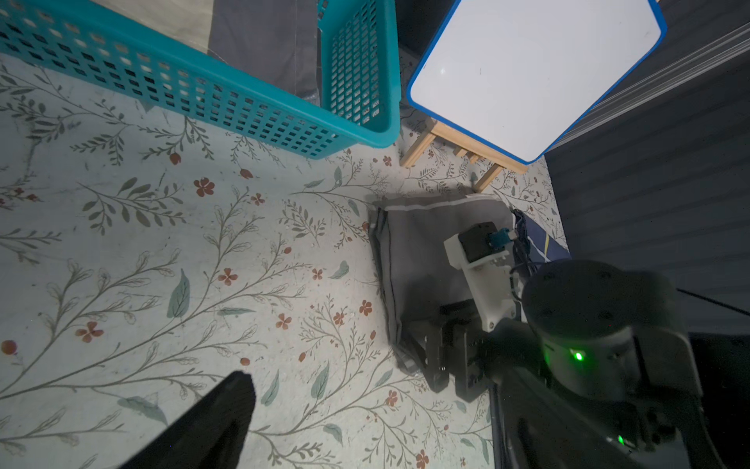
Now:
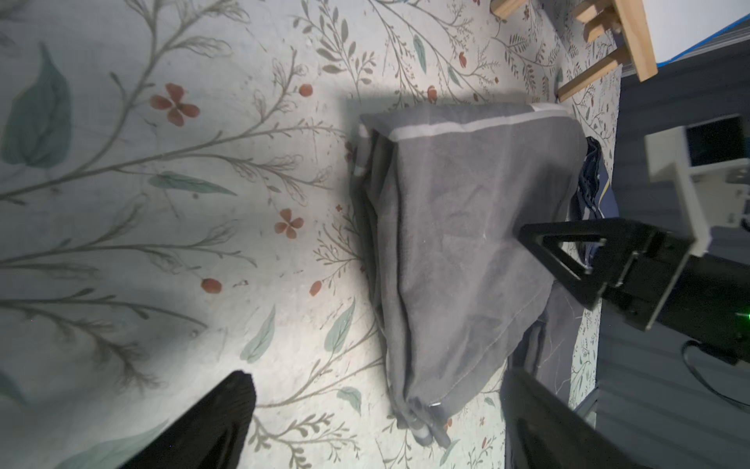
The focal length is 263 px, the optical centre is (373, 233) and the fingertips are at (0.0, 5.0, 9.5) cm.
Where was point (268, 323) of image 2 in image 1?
[275, 381]
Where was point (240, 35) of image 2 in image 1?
[254, 237]
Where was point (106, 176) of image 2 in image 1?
[201, 315]
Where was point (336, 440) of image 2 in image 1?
[326, 464]
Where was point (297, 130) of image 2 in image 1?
[284, 271]
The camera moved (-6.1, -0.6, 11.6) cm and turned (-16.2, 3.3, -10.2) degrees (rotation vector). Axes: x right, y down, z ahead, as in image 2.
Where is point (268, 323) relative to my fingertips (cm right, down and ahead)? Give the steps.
Same point in image 1: (275, 381)
Lens distortion: small, but non-square pixels can throw off triangulation
Estimated depth ≈ 12.6 cm
Right of the camera ≈ -5.0 cm
Down from the camera ≈ 4.0 cm
From the fingertips = (right, down, depth) − fingertips = (-5.0, 4.0, 12.6) − (0.0, 5.0, 9.5) = (-5.0, -1.0, 3.1) cm
Would the fingertips close on that exact spot? no
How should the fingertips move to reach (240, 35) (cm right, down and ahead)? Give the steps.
Same point in image 1: (254, 237)
Lens distortion: small, but non-square pixels can throw off triangulation
Estimated depth ≈ 11.3 cm
Right of the camera ≈ -5.7 cm
Down from the camera ≈ -8.0 cm
From the fingertips = (right, down, depth) − fingertips = (-5.7, -8.0, 11.3) − (0.0, 5.0, 9.5) = (-5.7, -13.0, 1.8) cm
Would the fingertips close on that exact spot? no
